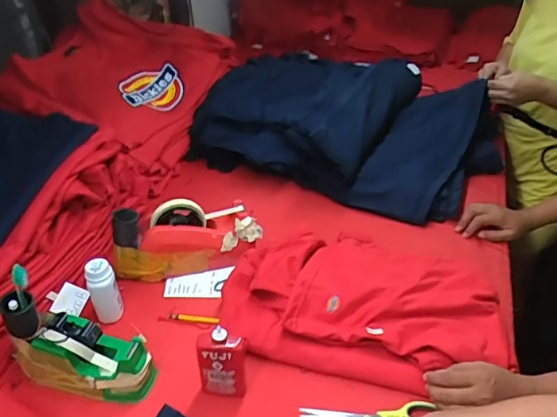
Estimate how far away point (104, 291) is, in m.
0.688
